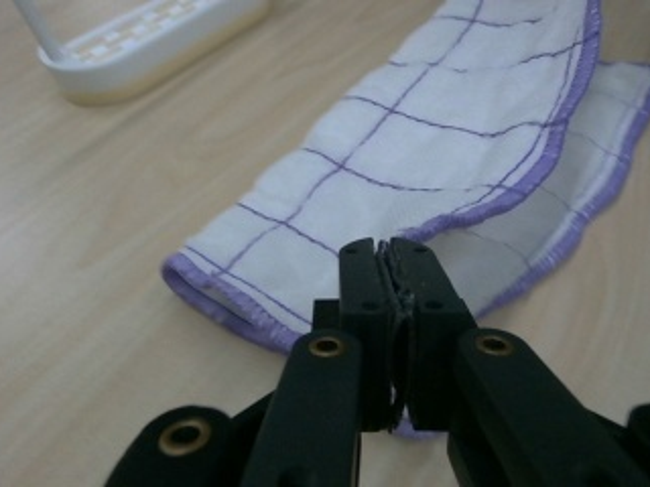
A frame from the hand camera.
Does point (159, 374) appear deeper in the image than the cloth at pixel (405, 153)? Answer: Nope.
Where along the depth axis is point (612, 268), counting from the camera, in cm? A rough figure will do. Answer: About 17 cm.
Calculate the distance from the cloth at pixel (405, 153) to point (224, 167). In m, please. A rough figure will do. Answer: About 0.09 m.
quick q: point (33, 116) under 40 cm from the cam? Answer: Yep.
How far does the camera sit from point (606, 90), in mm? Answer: About 234 mm.
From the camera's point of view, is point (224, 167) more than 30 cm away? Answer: Nope.
